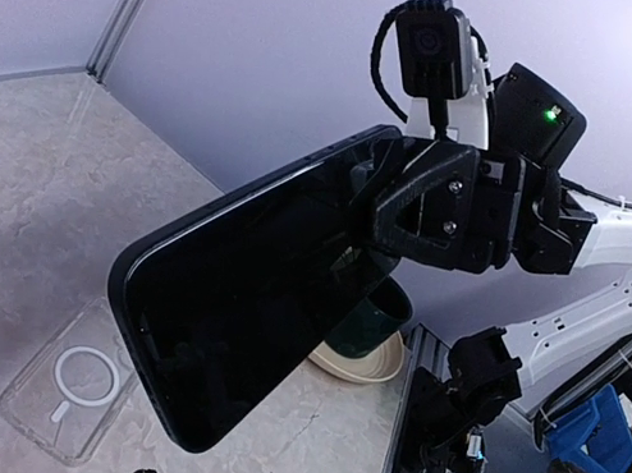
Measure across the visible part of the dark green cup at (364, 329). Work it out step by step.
Real size: about 10.9 cm
Edge pixels: (341, 353), (403, 291)
Size in pixels = sqrt((403 - 341)^2 + (353 - 291)^2) = 88 px
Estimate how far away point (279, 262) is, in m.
0.14
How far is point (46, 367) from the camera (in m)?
0.29
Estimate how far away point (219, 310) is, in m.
0.12
